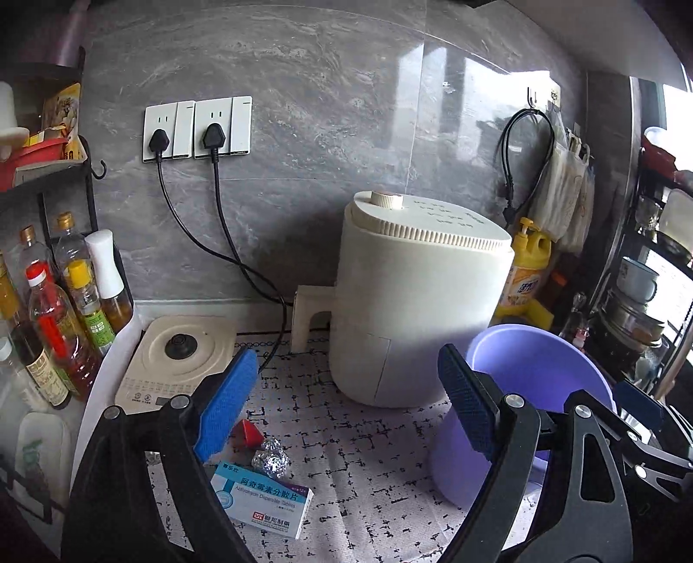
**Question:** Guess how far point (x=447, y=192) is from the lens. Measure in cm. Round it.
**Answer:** 46 centimetres

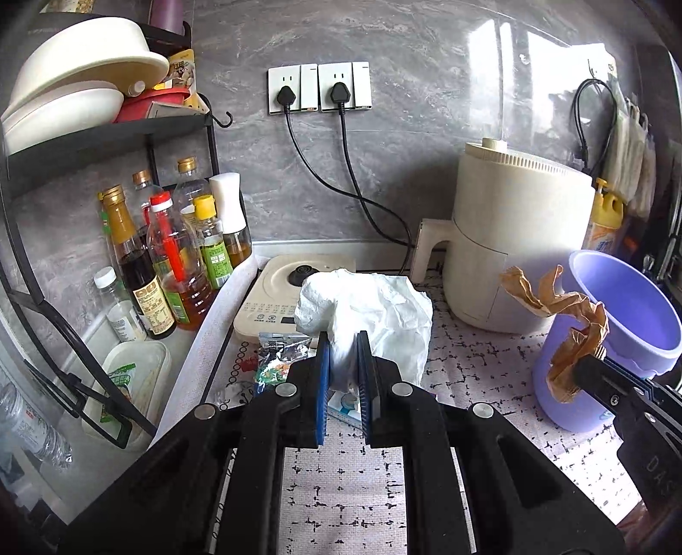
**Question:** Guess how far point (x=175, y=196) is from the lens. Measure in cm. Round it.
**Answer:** 40 centimetres

